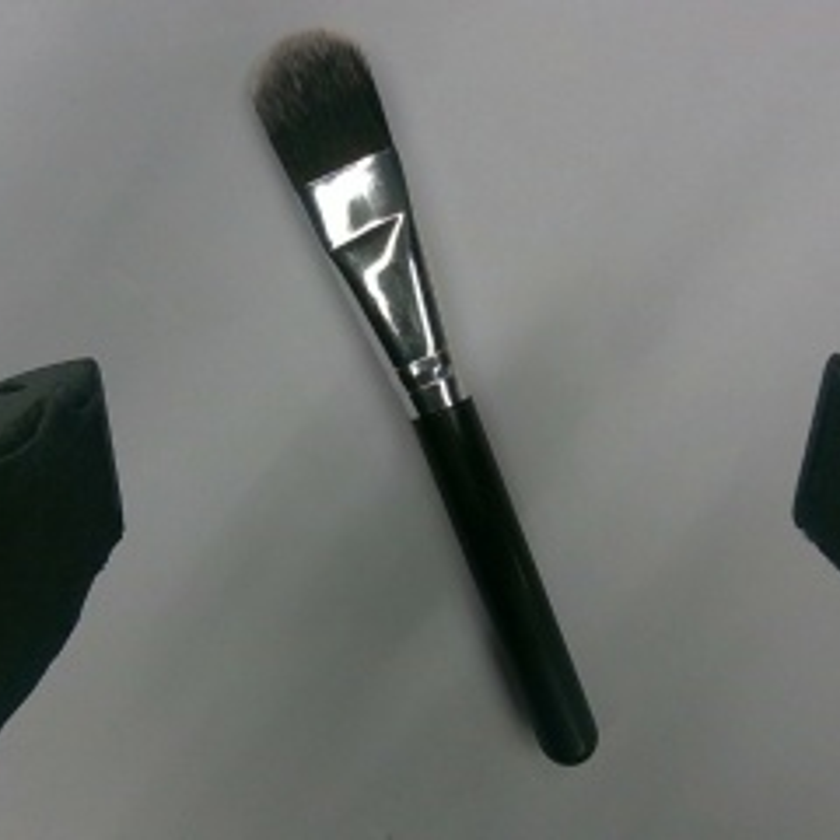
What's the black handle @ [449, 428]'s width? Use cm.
1.2 cm
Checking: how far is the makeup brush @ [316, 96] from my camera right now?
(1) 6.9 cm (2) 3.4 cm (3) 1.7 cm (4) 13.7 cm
4
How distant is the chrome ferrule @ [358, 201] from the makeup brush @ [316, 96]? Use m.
0.020 m
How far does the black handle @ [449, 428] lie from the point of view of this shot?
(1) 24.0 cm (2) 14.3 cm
2
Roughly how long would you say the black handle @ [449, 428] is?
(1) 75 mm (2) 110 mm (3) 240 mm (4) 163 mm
1
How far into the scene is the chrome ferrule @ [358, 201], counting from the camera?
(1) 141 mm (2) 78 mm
1
